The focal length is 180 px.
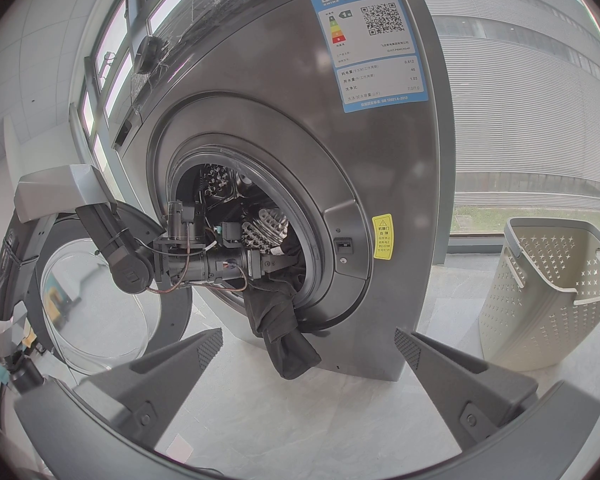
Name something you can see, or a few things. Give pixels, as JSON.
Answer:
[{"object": "basket", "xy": [558, 284]}]

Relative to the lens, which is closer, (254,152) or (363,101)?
(363,101)

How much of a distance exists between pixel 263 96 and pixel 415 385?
26.09 inches

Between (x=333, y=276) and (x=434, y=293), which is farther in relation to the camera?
(x=434, y=293)

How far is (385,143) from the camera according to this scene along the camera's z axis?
128mm

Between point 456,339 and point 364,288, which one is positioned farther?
point 456,339

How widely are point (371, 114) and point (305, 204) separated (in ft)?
0.372

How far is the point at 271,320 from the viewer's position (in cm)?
30.5

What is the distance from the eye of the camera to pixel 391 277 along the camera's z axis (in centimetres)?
19.9

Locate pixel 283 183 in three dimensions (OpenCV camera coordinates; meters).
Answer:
(-0.019, -0.063, 0.198)

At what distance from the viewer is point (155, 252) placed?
8.77 inches

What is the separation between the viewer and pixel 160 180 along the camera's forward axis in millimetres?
289

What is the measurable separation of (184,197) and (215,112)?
0.204 m

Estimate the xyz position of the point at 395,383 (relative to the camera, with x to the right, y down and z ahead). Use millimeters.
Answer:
(258, 394, 385)

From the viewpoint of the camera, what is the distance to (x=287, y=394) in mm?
445

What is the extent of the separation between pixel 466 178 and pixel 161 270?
93.4 cm

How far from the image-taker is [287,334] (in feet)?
1.006

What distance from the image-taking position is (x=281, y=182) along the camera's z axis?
7.79 inches
